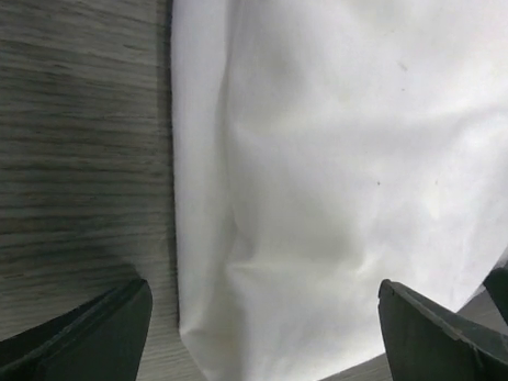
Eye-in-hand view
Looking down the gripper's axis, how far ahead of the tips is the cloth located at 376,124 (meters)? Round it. 0.05
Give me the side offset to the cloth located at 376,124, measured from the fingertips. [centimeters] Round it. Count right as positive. 4
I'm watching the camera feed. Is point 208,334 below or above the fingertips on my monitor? below
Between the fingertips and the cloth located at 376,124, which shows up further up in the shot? the cloth located at 376,124
